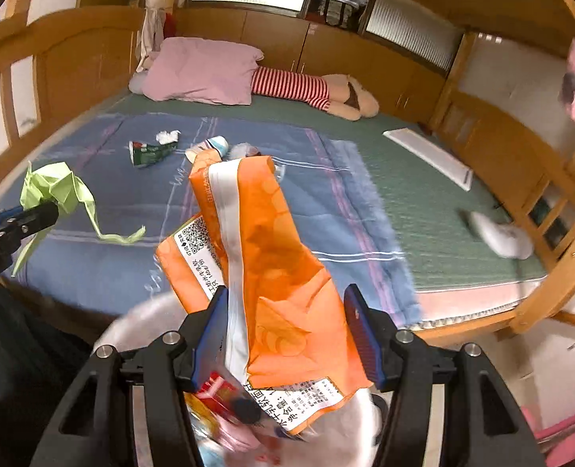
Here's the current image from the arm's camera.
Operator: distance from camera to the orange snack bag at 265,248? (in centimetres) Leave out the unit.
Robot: 10.2
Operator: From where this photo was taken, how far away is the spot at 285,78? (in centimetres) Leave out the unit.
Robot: 103.5
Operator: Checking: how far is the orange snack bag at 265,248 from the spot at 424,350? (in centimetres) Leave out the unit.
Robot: 7.2
